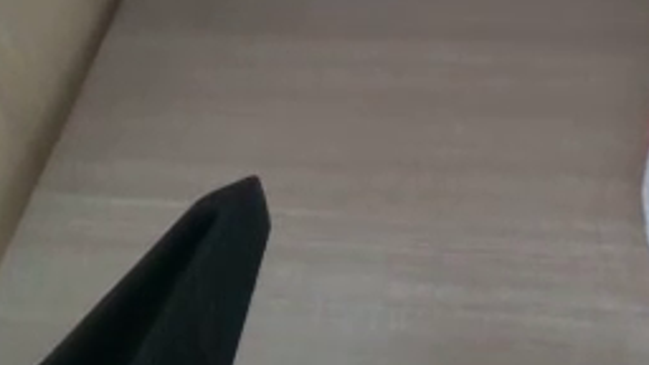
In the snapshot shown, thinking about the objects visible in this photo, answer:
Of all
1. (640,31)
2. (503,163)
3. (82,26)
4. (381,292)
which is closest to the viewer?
(381,292)

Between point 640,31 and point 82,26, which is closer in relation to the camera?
point 640,31

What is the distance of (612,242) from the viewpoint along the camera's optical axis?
431 millimetres

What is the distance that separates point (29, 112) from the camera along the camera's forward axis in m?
0.539

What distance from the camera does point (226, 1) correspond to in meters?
0.592

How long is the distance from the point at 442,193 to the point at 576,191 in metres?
0.076

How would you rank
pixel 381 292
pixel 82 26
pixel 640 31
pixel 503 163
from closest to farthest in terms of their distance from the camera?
pixel 381 292 < pixel 503 163 < pixel 640 31 < pixel 82 26

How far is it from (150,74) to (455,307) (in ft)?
0.832

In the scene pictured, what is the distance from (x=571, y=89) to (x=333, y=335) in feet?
0.695

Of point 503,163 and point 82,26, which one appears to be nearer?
point 503,163

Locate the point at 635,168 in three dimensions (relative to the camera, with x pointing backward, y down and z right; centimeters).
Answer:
(-45.7, -0.8, 17.7)

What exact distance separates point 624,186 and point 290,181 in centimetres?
19.0

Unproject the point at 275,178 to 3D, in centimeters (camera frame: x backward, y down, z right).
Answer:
(-49.4, -0.1, -2.6)

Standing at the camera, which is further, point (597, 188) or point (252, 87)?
point (252, 87)

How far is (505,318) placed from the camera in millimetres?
416

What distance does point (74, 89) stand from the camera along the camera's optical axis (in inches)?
22.80

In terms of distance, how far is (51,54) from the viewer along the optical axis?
0.556 m

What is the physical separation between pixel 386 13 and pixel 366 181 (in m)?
0.139

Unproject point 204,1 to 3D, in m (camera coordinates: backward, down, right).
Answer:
(-0.595, -0.119, -0.076)

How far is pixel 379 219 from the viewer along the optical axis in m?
0.465

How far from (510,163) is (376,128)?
0.275ft

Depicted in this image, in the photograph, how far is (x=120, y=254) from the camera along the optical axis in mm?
479

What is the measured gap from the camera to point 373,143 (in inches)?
19.65
